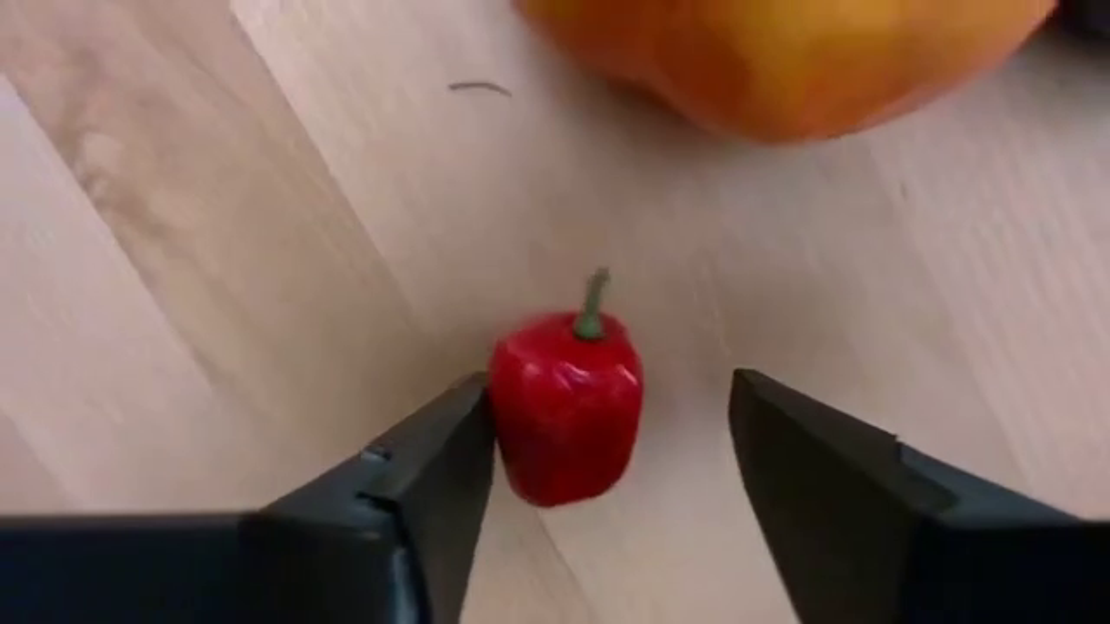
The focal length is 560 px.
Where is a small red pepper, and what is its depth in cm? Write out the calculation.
Position in the image: (568, 422)
Edges: (546, 316), (595, 496)
Size in pixels = √((595 − 546)² + (496 − 316)²) = 187 px
Actual size ≈ 3.3 cm
Depth = focal length × actual size ÷ size in pixels = 560 × 3.3 ÷ 187 = 9.9 cm
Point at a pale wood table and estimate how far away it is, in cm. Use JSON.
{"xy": [207, 260], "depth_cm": 11.5}
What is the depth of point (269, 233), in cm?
11.3
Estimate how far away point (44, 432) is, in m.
0.12
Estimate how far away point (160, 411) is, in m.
0.12
